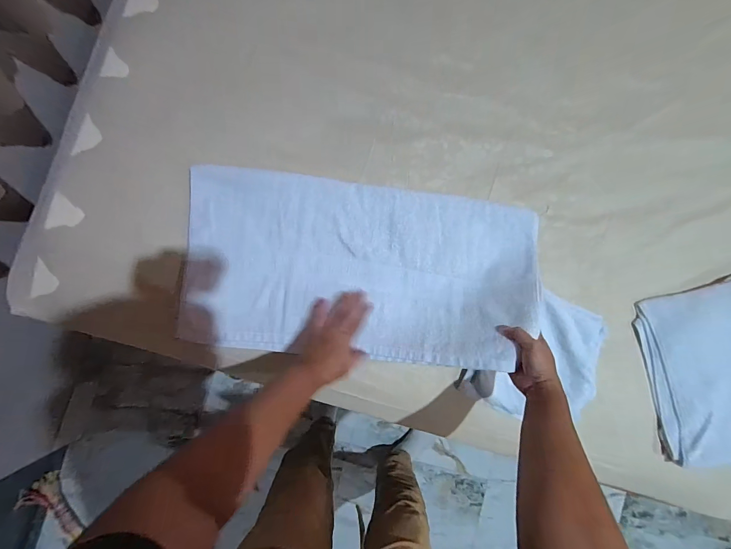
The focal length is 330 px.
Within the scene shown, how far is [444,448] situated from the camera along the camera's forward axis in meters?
1.097

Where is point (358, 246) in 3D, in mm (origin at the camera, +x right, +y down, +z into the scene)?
(-14, -53, 623)

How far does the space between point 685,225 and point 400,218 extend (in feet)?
1.824

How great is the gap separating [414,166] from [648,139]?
18.76 inches

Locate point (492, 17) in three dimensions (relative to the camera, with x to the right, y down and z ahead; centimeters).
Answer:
(24.8, -49.9, 64.6)

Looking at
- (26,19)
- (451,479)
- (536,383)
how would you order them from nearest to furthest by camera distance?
(536,383), (26,19), (451,479)

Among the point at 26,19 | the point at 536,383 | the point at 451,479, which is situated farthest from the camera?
the point at 451,479

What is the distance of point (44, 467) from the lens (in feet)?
3.235

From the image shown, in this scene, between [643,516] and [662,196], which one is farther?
[643,516]

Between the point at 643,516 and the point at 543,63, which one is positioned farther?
the point at 643,516

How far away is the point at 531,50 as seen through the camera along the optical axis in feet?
2.169

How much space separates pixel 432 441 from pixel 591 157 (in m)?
0.933

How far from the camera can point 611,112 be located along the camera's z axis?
0.664 metres

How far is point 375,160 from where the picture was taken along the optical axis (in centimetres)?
64.9

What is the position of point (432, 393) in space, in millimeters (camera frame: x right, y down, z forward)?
(128, 228, 639)

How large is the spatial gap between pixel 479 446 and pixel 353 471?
0.430 m

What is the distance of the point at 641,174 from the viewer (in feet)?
2.136

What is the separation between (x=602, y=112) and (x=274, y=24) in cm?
67.6

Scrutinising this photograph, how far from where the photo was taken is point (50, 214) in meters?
0.590

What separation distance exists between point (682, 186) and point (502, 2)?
19.42 inches

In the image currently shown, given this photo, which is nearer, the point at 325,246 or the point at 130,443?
the point at 325,246

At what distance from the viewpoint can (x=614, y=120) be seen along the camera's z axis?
66.6cm

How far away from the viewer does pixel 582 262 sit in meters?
0.682
